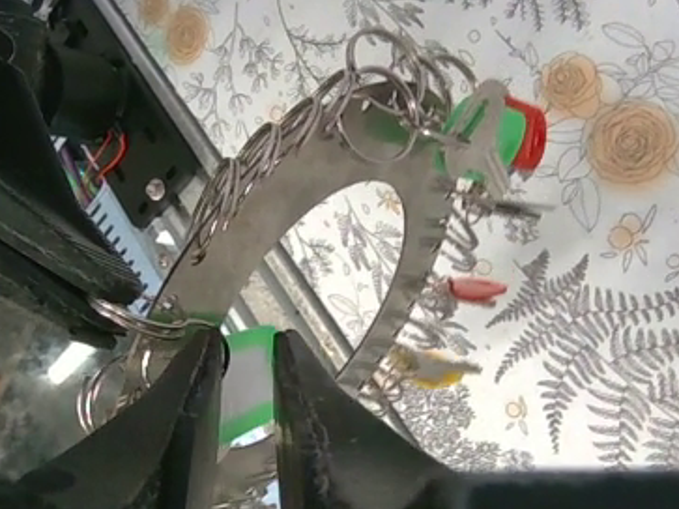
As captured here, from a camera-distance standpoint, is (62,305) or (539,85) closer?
(62,305)

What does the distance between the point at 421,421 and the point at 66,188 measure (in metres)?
0.30

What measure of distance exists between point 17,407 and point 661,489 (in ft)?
2.11

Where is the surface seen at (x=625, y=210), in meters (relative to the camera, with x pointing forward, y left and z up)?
(0.355, -0.131, 0.020)

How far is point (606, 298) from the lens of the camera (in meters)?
0.36

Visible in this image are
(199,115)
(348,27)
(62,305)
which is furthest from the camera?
(199,115)

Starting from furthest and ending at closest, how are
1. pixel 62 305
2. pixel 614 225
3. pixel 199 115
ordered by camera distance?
pixel 199 115 → pixel 614 225 → pixel 62 305

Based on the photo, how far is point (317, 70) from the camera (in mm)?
438

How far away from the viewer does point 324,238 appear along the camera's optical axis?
0.44m

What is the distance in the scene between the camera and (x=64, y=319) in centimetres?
12.7

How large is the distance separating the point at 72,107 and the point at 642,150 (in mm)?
339

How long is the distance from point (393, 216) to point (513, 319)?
86 millimetres

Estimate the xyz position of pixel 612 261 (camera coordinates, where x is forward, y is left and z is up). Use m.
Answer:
(0.359, -0.126, -0.003)

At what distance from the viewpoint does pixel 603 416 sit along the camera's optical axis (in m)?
0.36

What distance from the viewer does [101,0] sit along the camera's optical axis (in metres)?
0.53

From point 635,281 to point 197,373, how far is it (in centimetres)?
28.9

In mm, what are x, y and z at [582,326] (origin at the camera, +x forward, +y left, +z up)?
(366, -115, -34)

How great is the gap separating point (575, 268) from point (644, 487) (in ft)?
1.14

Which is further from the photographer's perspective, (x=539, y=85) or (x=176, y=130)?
(x=176, y=130)

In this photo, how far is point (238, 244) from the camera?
0.15 metres

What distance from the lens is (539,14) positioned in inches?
14.65

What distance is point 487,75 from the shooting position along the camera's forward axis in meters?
0.39

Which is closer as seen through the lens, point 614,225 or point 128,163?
point 614,225
